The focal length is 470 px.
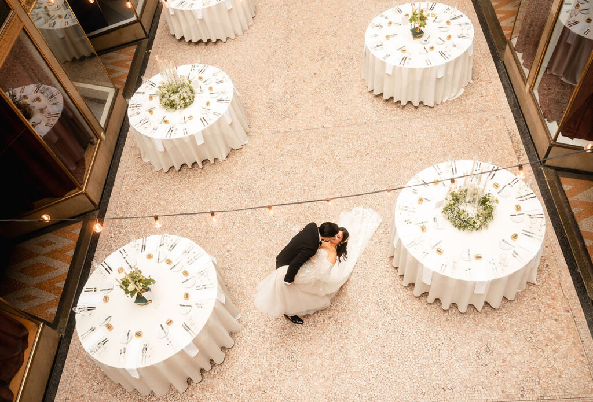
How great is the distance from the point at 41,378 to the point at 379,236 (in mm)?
3826

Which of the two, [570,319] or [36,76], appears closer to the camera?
[570,319]

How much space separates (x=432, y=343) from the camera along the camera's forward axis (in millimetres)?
4480

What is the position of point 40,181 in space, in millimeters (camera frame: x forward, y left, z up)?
(5551, 3056, 235)

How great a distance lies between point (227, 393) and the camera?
14.6 feet

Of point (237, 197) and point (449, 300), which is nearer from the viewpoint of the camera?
point (449, 300)

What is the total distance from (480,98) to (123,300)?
521 cm

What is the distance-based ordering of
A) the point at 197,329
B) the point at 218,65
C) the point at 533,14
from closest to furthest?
the point at 197,329, the point at 533,14, the point at 218,65

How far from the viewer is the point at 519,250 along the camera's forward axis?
4.26m

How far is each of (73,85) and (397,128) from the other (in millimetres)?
4300

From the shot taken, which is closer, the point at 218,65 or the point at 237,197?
the point at 237,197

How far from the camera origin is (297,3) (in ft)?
27.6

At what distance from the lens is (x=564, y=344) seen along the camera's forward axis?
4.30 meters

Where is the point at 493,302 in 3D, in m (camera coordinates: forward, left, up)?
(4.50, -1.91, -0.99)

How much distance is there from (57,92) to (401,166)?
14.3 ft

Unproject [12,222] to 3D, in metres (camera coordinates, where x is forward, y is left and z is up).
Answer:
(5.73, 3.49, -0.26)

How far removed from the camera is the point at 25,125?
5.19 m

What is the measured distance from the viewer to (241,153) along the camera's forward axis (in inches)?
250

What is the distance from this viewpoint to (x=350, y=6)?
8.13 m

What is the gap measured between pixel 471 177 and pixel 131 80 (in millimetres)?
5642

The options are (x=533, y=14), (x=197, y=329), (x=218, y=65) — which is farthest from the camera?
(x=218, y=65)

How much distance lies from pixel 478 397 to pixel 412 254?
4.50ft

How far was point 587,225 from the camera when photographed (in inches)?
197
